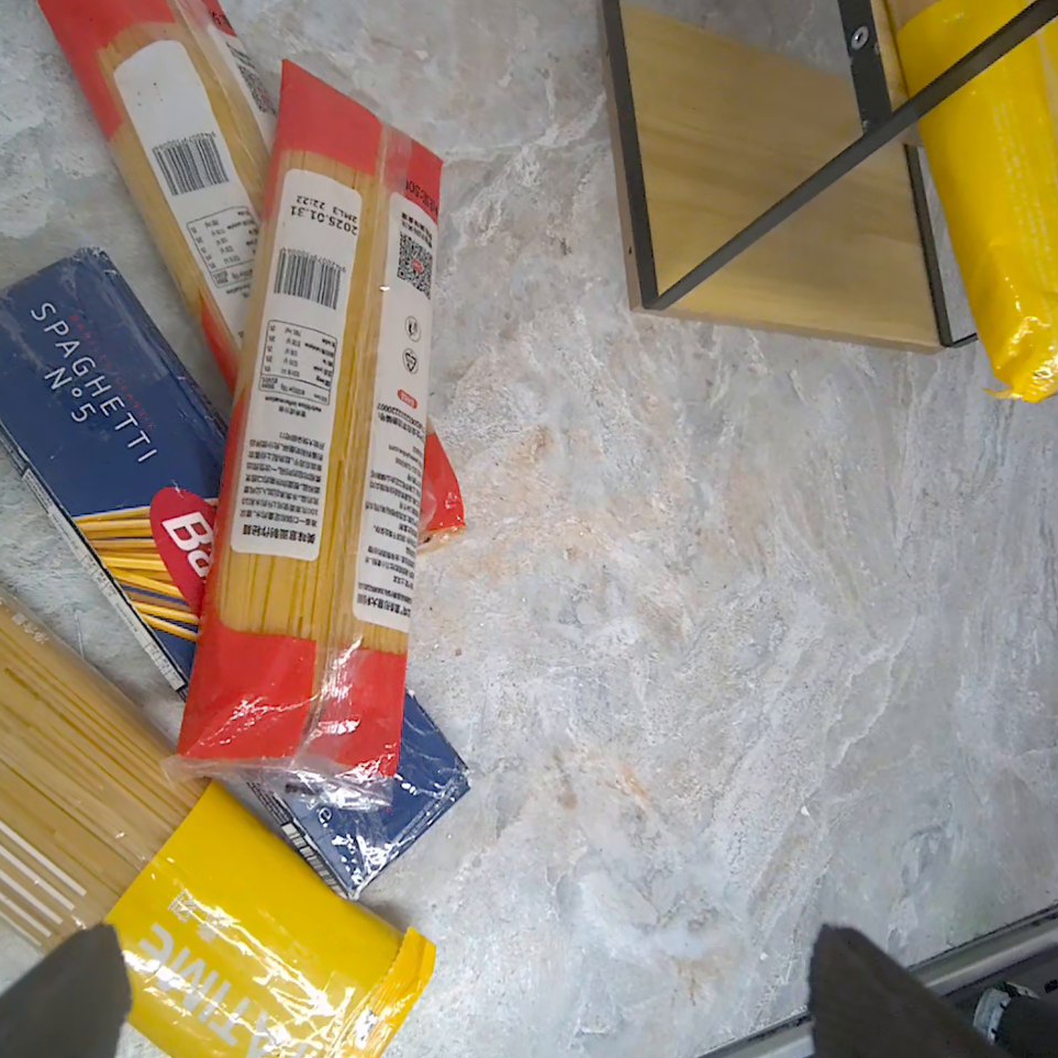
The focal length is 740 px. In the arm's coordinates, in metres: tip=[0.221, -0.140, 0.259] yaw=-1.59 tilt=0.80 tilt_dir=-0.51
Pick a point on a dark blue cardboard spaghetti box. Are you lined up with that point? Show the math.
Dark blue cardboard spaghetti box: pixel (96, 407)
Going straight down, the gripper lands at: (239, 786)
Gap right in the image ≈ -0.062 m
Gap up in the image ≈ 0.135 m
Image right, in the arm's axes = (cos(yaw), sin(yaw)) = (cos(-1.59), sin(-1.59)) = (-0.019, -1.000)
Image up, in the arm's axes = (-sin(yaw), cos(yaw)) = (1.000, -0.019)
Move = gap right * image right + gap up * image up = -0.062 * (-0.019, -1.000) + 0.135 * (1.000, -0.019) = (0.136, 0.059) m
New position = tip + move = (0.221, -0.140) + (0.136, 0.059) = (0.357, -0.081) m
Distance to move = sqrt(0.136^2 + 0.059^2) = 0.148 m
Lined up (within 0.02 m)? 0.148 >= 0.02, so no
